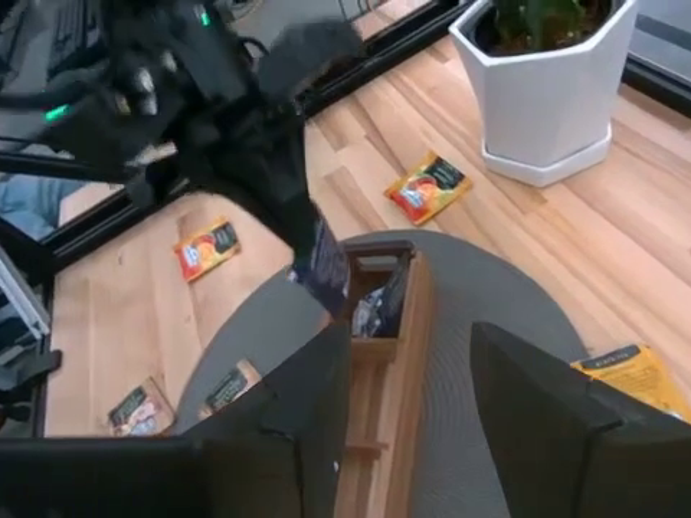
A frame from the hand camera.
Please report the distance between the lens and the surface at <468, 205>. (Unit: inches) ~18.3 inches
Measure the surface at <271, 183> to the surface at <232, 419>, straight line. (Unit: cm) ~21.8 centimetres
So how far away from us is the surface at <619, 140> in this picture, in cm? ~43.7 centimetres
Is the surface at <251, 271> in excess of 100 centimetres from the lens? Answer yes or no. no
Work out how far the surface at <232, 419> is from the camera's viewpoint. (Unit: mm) ~62 millimetres
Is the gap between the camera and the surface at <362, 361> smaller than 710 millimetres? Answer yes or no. yes
